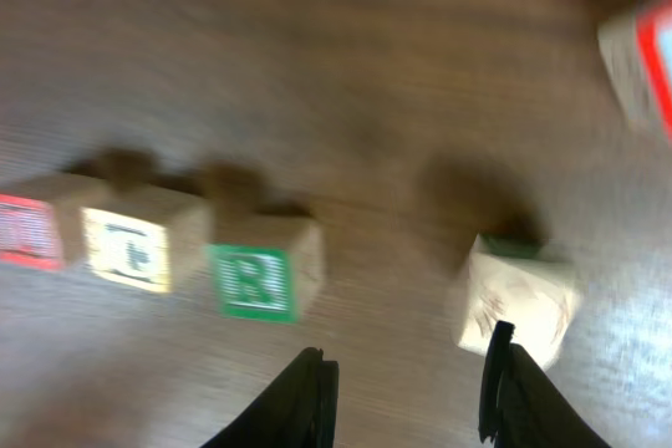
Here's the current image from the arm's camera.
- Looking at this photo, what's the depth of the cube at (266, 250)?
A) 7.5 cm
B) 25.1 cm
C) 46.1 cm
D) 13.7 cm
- D
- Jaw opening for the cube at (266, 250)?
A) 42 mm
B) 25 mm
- A
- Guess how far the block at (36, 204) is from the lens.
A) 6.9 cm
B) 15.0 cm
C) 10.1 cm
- B
